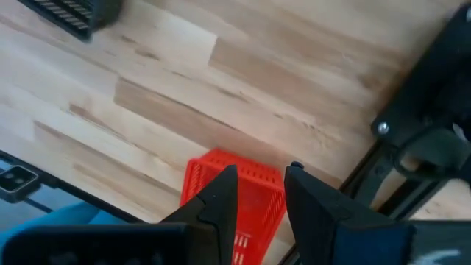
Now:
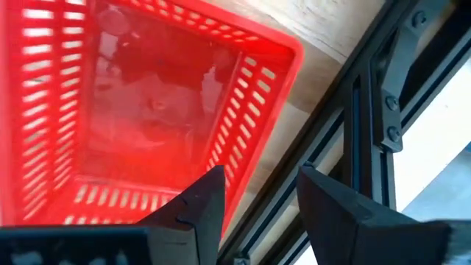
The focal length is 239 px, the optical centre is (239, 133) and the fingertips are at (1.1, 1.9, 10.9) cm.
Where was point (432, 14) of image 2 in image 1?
[388, 168]
